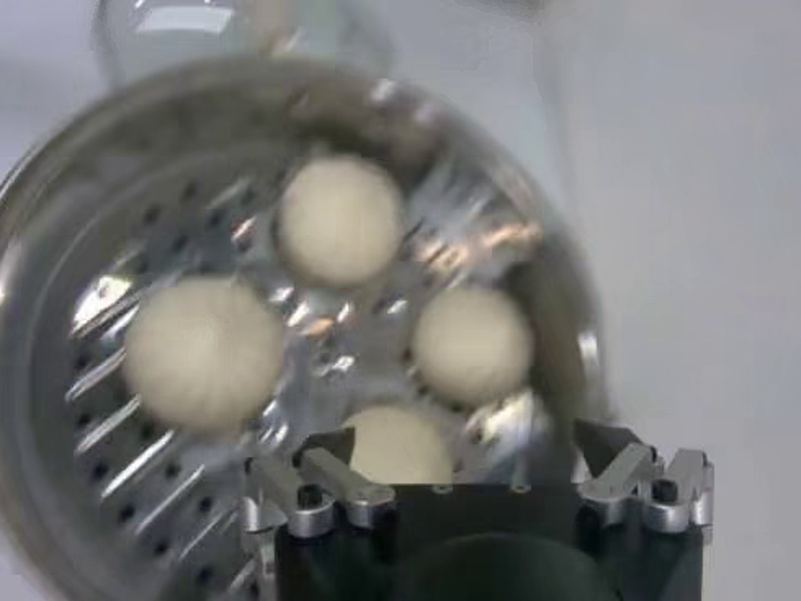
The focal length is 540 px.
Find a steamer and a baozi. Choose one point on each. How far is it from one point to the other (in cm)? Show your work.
Steamer: at (15, 294), depth: about 22.9 cm
Baozi: at (339, 219), depth: about 30.2 cm
Gap across the image: about 13.3 cm
Depth gap = 30.2 - 22.9 = 7.3 cm
Total distance = sqrt(gap across the image^2 + depth gap^2) = sqrt(13.3^2 + 7.3^2) = 15.2 cm
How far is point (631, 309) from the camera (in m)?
0.587
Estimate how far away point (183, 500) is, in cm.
25.6
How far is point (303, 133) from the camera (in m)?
0.338
